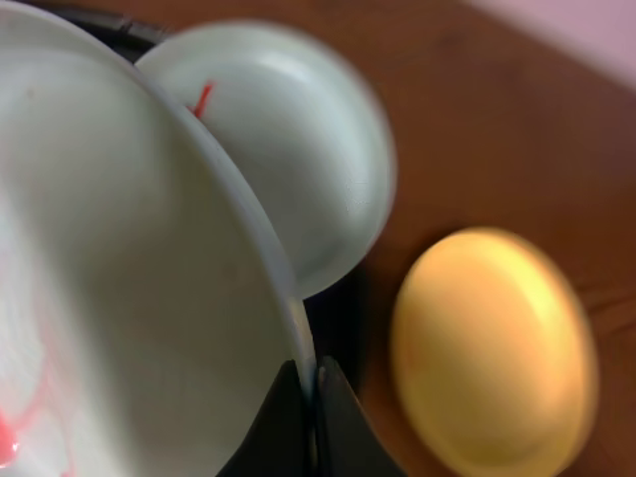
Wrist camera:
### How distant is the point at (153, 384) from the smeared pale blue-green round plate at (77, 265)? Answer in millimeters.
42 millimeters

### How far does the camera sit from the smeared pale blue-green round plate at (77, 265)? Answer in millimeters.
125 millimeters

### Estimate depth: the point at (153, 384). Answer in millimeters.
123 millimeters

